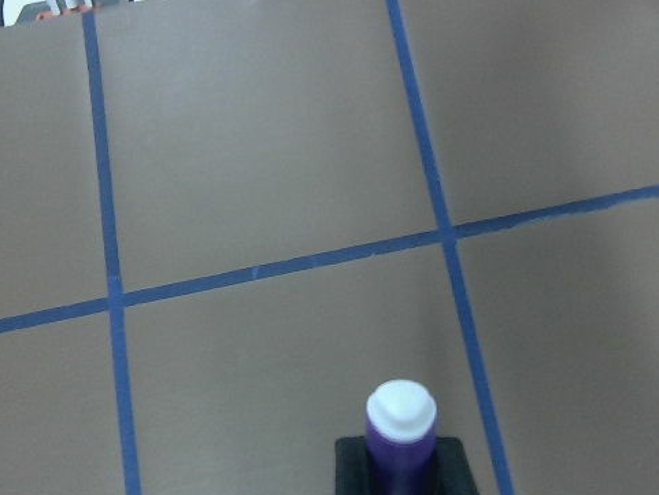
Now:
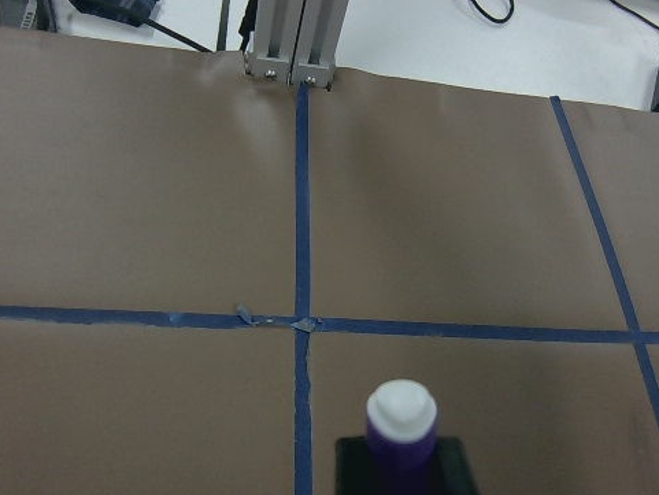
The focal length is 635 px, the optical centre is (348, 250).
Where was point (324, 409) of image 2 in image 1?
out of view
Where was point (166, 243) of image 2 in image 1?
[629, 126]
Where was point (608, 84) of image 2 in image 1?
out of view
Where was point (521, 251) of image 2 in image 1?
out of view
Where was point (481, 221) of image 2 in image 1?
out of view
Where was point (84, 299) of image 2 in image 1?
[591, 190]
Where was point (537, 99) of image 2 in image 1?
out of view
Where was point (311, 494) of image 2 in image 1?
out of view
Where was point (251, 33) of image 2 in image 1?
out of view
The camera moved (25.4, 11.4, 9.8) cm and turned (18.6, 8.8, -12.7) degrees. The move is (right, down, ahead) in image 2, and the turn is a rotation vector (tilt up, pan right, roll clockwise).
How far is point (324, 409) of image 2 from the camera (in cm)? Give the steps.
Match in image 1: out of view, so can't triangulate
Depth by eye ≈ 37.7 cm
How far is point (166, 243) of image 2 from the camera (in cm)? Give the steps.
Match in image 1: (629, 126)
Lens distortion: small
Without the rotation = (629, 126) rotated by (-18.6, -8.8, 12.7) degrees = (517, 385)
Disparity in x = 517 − 166 = 351 px
Pixels from centre = 517 − 348 = 169 px
Depth = (focal length × move right − pixels from centre × move ahead) ÷ disparity = (635 × 25.4 − 169 × 9.8) ÷ 351 = (16129 − 1656.2) ÷ 351 = 14472.8 ÷ 351 = 41.2 cm
